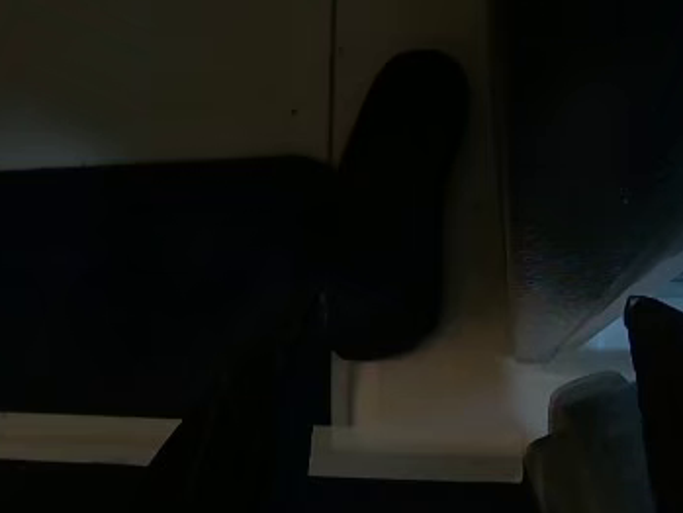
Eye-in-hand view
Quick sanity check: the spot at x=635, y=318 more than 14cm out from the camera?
No.
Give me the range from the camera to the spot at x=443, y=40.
57.9cm.
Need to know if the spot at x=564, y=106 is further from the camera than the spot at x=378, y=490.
No.
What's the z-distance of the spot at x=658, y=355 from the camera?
10.0cm.
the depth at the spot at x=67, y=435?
58.6cm.
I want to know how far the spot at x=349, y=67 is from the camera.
59.3cm.
